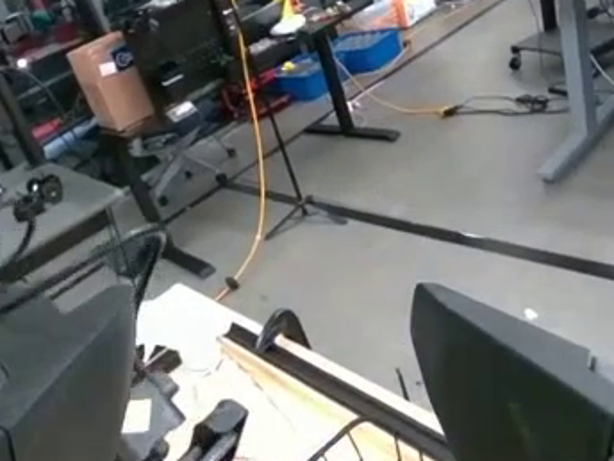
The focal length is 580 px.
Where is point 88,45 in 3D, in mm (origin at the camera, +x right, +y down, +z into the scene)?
(-932, -789, 2344)

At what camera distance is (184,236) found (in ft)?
10.596

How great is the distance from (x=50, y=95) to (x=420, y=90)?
2.450m

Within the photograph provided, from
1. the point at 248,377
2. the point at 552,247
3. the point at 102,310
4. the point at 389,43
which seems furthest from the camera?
the point at 389,43

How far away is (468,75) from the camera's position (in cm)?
404.4

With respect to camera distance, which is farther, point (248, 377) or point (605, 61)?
point (605, 61)

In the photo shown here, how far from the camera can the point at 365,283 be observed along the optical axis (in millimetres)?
2423

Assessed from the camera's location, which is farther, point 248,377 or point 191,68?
point 191,68

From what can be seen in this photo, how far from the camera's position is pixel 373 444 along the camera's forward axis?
62.2 centimetres

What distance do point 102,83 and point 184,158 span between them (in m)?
1.550

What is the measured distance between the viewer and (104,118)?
8.396 feet

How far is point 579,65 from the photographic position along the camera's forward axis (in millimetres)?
2693

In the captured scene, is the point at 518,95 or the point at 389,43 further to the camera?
the point at 389,43

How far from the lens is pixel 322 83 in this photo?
463.5 centimetres

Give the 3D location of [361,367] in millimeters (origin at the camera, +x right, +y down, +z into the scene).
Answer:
(176, 461, 2020)

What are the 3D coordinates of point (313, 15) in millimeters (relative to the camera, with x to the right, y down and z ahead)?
(28, -1198, 3217)

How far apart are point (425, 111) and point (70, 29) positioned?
2336mm

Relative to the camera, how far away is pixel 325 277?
2535 mm

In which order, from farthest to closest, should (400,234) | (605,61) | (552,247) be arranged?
(605,61), (400,234), (552,247)

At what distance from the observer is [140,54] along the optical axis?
7.614 ft

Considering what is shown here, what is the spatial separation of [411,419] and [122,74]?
2207mm

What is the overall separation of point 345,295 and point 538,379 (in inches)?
91.51

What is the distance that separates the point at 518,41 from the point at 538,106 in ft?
3.715
